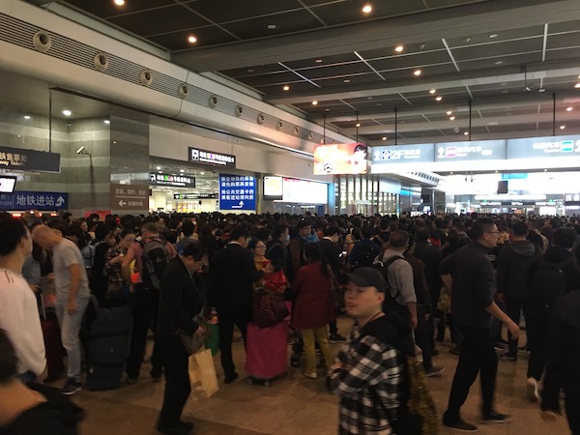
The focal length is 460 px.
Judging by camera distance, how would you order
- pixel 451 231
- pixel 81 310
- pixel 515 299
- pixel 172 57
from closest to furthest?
pixel 81 310
pixel 515 299
pixel 451 231
pixel 172 57

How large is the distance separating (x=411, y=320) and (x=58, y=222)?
465 centimetres

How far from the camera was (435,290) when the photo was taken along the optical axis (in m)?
6.04

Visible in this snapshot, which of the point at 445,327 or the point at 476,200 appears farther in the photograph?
the point at 476,200

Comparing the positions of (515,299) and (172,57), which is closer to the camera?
(515,299)

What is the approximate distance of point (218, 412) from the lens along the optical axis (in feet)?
14.1

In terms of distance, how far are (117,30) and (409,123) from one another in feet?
41.7

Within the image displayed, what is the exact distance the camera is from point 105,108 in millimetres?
10477

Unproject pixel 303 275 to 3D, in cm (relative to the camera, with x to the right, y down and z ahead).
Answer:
(14, 63, 508)

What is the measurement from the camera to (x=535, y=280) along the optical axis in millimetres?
4641

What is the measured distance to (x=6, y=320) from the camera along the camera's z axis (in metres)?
2.31

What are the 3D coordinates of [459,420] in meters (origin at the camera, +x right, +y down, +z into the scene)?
(1.46, 1.74, 3.97)

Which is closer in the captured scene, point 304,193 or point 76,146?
point 76,146

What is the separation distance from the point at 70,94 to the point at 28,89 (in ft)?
2.40

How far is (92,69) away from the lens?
8875 mm

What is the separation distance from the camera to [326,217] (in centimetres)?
1349

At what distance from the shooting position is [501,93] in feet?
47.0

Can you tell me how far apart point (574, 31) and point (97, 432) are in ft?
35.3

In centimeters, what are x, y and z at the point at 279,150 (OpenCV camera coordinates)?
(-39, -260, 1786)

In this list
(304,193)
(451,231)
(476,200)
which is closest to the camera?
(451,231)

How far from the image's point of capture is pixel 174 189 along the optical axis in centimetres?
2877

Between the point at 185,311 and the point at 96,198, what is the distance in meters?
8.87

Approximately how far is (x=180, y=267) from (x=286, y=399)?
73.5 inches
